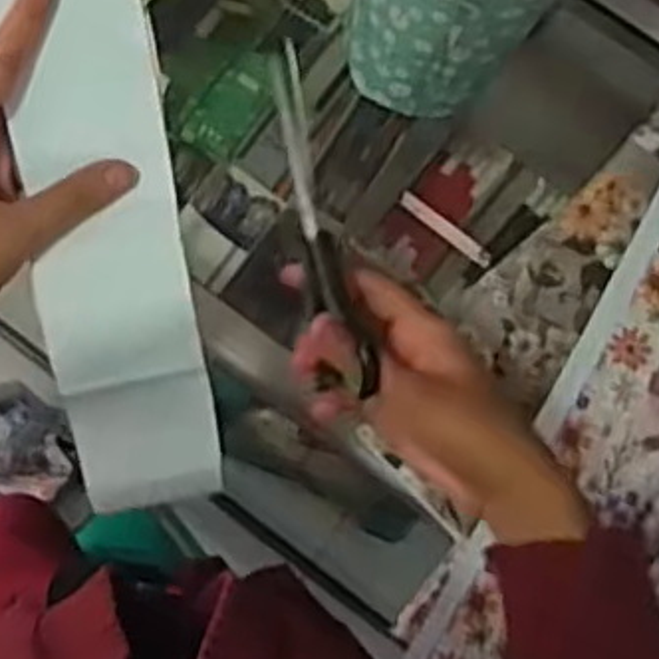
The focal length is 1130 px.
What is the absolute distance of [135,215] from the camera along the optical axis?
428mm

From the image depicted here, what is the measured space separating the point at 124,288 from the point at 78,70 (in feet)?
0.284

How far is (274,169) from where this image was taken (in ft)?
3.158

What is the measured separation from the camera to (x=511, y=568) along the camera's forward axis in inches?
19.40

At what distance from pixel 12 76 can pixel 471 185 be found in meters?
0.621

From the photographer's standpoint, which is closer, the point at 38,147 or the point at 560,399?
the point at 38,147

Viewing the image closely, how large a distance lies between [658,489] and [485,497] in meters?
0.269

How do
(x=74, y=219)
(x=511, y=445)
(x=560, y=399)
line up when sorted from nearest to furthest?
1. (x=74, y=219)
2. (x=511, y=445)
3. (x=560, y=399)

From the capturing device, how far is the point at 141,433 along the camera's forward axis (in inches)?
18.01

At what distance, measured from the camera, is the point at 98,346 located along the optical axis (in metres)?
0.431

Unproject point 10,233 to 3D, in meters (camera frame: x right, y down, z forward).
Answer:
(-0.120, -0.036, 0.416)

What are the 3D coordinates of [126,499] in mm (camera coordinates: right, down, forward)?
(-85, 71, 472)

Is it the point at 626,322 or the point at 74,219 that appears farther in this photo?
the point at 626,322

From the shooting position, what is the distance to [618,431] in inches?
27.90

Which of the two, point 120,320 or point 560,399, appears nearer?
point 120,320

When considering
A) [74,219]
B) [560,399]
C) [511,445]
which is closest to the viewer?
[74,219]

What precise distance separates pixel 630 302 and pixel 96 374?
1.264ft

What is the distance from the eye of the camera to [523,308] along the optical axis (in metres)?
0.730

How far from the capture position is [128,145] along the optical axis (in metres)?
0.428

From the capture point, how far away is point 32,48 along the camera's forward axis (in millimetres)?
419

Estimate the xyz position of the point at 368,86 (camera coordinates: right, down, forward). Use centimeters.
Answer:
(2.5, -16.0, 74.4)

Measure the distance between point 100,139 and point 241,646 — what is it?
0.652ft

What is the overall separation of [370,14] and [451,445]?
0.319 m
